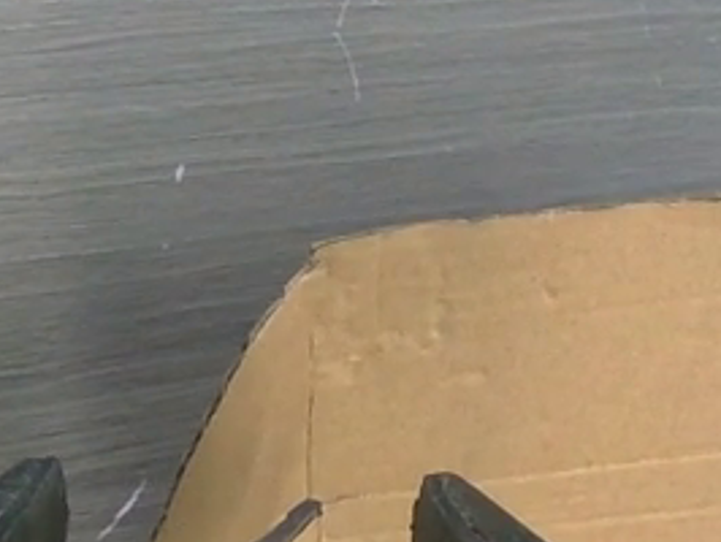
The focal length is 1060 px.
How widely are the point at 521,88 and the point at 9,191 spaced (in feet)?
0.705

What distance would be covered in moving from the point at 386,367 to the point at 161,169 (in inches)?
8.49

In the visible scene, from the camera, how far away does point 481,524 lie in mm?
118

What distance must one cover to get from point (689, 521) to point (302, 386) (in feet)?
0.305

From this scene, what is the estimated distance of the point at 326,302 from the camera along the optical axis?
180mm

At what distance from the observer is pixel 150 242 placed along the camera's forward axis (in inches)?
14.81

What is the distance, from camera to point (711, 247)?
194 mm

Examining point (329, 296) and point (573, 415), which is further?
point (573, 415)

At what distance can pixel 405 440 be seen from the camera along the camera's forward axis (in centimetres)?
19.8

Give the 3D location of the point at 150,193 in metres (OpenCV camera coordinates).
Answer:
(-0.076, -0.028, 0.380)

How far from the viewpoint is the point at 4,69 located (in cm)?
36.7

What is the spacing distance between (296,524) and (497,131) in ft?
0.906

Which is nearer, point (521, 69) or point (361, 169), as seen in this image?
point (361, 169)

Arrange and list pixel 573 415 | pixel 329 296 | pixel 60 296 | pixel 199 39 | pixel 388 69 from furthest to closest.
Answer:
pixel 388 69
pixel 199 39
pixel 60 296
pixel 573 415
pixel 329 296

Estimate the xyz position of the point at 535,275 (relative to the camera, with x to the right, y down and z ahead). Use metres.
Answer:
(0.030, 0.001, 0.188)

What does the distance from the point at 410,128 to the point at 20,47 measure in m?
0.153

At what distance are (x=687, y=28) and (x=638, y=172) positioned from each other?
0.075 meters

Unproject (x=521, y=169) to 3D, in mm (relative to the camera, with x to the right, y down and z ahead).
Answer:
(65, -41, 447)

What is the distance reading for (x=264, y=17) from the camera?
413 mm

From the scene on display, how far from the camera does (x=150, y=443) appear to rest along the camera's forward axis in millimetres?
362

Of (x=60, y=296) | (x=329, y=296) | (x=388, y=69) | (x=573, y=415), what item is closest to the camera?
(x=329, y=296)

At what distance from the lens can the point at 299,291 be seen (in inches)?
7.00

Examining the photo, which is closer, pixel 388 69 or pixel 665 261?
pixel 665 261
